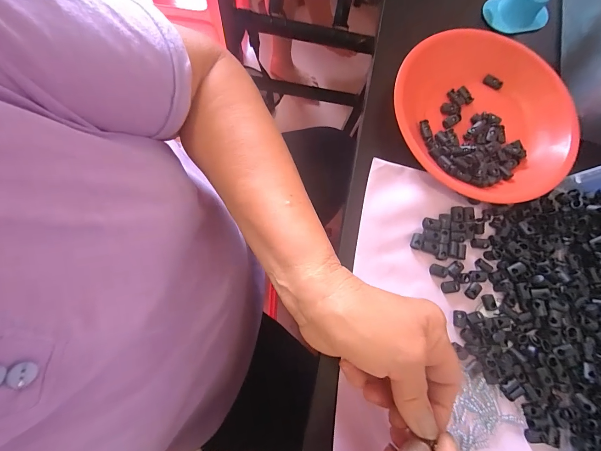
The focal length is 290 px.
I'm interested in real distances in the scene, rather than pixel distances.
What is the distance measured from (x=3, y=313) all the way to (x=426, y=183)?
324 millimetres

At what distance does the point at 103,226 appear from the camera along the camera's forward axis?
17.0 centimetres

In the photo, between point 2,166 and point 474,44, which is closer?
point 2,166

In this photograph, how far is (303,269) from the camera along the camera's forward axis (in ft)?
0.625

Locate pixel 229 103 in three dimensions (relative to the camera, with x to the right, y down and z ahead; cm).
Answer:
(-5.7, -9.8, 23.3)

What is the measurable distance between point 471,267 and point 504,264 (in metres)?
0.033

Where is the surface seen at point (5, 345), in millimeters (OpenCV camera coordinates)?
(-144, 59, 142)

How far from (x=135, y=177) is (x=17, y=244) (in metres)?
0.072

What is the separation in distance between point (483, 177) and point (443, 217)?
0.055m

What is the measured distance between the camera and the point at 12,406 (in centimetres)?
14.4

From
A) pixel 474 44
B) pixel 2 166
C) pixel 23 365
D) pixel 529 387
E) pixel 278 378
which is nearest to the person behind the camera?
pixel 2 166

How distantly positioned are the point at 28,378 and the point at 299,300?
5.90 inches

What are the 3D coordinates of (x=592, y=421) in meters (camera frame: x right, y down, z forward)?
(0.239, 0.161, 0.238)

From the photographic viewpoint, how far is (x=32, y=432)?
14.9 centimetres

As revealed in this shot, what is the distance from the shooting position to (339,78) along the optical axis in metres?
1.265

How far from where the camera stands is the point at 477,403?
25.3cm

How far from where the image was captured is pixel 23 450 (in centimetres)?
14.6

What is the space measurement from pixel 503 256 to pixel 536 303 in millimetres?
48

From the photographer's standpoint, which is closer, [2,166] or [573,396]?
[2,166]

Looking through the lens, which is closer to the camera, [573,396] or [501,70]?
[573,396]

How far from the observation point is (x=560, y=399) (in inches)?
9.98

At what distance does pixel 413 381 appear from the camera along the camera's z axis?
0.568 feet

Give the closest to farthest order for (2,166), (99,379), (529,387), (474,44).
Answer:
(2,166) < (99,379) < (529,387) < (474,44)
